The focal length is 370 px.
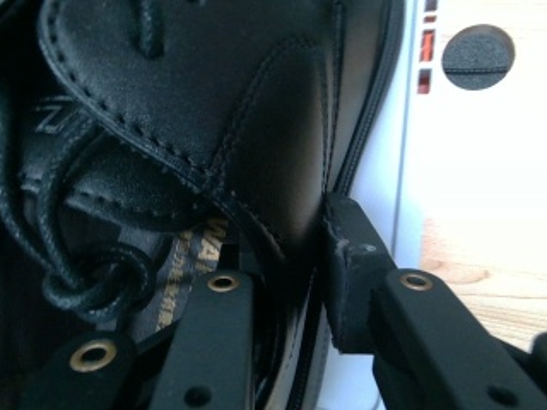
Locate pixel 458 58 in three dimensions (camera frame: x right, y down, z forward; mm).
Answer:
(146, -115, 292)

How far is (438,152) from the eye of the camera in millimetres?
299

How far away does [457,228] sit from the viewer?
0.295 m

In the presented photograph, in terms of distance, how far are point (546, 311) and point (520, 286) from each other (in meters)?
0.024

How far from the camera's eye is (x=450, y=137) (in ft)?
0.968

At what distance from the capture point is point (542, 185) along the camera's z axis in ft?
0.904

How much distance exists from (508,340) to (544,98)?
0.184 m

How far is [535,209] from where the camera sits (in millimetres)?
278

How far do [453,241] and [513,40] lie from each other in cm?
15.8

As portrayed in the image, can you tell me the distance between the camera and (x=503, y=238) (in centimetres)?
28.5

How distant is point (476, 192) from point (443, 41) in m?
0.122

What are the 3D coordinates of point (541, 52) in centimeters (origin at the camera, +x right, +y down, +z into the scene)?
(19.6, -11.2, 27.4)

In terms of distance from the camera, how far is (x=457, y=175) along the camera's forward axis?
294 mm

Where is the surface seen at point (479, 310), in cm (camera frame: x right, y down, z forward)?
(16.1, 8.2, 29.1)

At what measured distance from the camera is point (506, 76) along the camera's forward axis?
0.923 ft

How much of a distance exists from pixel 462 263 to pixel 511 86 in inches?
5.52

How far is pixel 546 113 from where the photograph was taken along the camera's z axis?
274 millimetres
